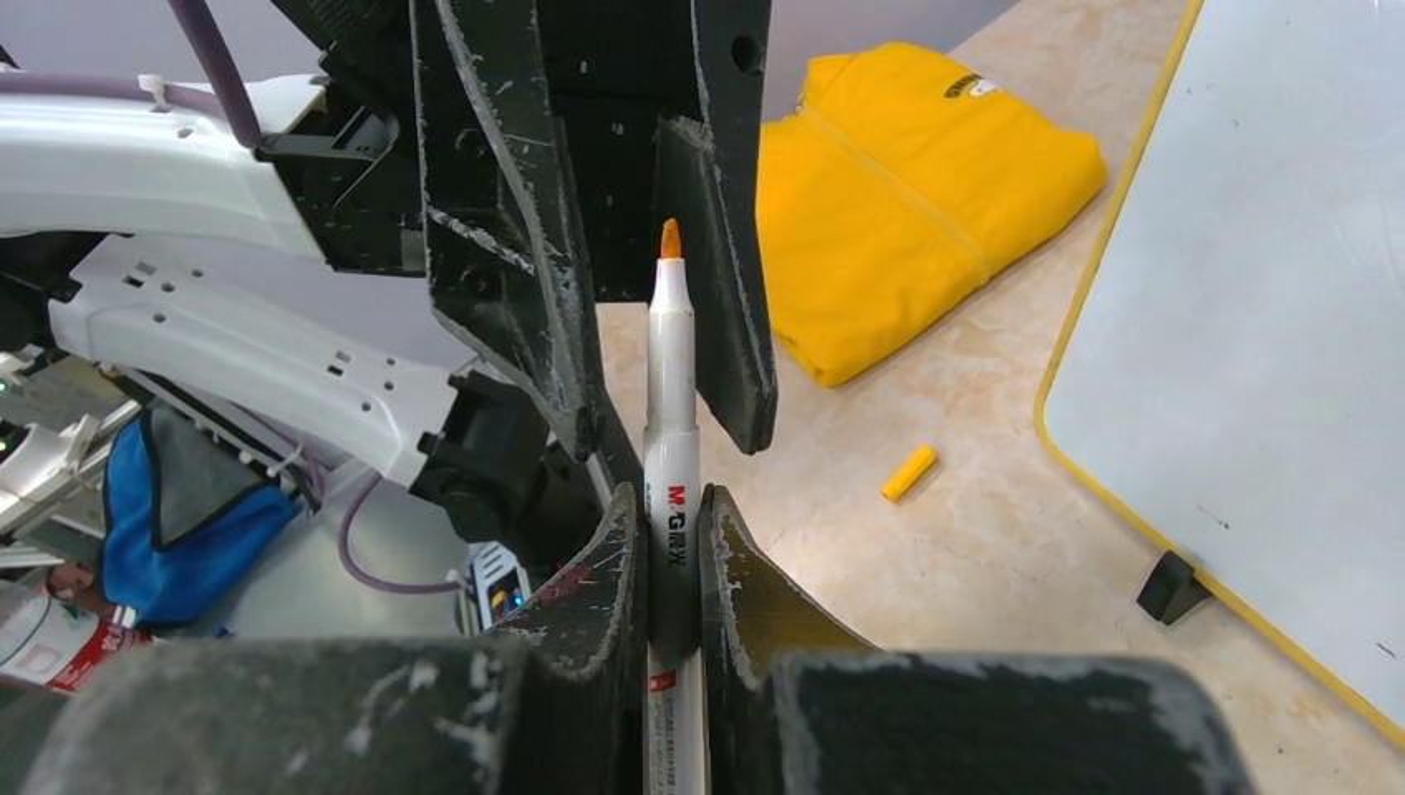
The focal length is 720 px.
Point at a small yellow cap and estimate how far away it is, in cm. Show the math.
Pixel: (920, 462)
Edge pixels: (885, 497), (932, 450)
Span in pixels = sqrt((932 - 885)^2 + (497 - 450)^2) = 66 px
Actual span: about 4.0 cm
Depth = focal length * actual span / span in pixels = 720 * 4.0 / 66 = 43.6 cm
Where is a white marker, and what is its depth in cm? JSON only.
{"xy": [670, 431], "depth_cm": 12.3}
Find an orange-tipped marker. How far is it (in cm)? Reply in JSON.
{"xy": [670, 247], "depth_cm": 12.5}
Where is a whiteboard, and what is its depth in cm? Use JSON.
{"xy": [1221, 414], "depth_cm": 29.0}
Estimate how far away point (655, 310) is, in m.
0.12
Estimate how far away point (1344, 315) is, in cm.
24.6
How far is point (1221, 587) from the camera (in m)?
0.30
